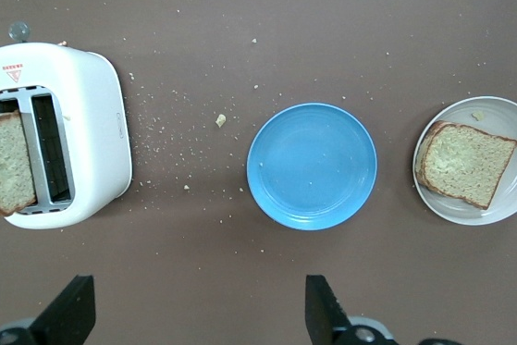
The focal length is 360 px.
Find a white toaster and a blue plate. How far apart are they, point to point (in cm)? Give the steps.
White toaster: at (64, 88), depth ≈ 40.4 cm
Blue plate: at (312, 157), depth ≈ 56.0 cm
Gap in the image plane ≈ 32.9 cm
Depth gap = 56.0 - 40.4 = 15.6 cm
Distance = √(gap in the image plane² + depth gap²) = √(32.9² + 15.6²) = 36.4 cm
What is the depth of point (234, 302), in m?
0.605
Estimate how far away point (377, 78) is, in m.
0.547
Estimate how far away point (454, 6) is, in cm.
52.9
